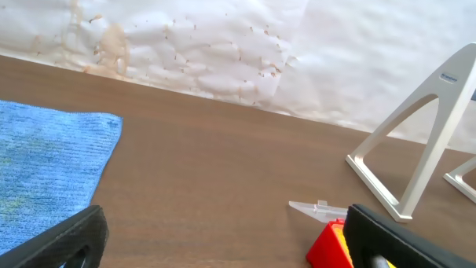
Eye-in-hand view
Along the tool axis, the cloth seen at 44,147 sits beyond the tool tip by 20cm.
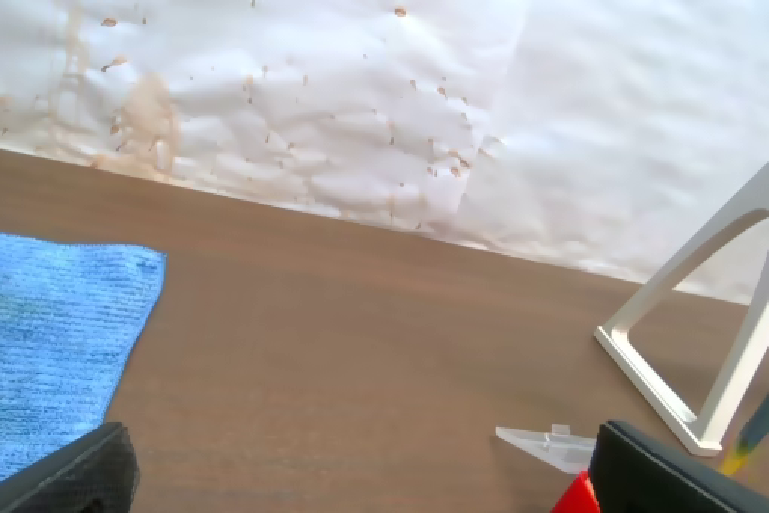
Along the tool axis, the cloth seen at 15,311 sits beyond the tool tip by 20cm.
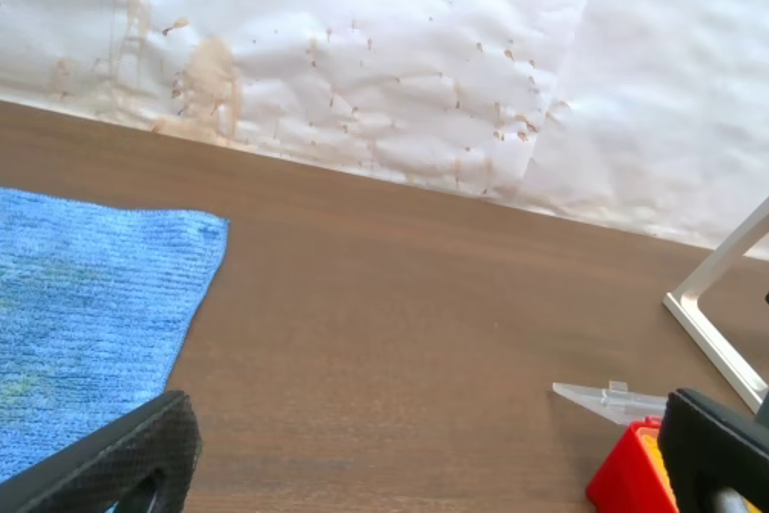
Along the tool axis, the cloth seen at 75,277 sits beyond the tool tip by 20cm.
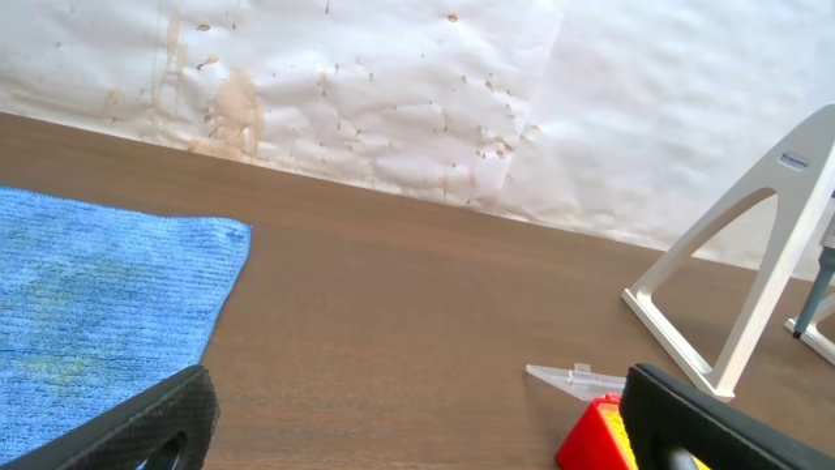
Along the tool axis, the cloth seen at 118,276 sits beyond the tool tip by 20cm.
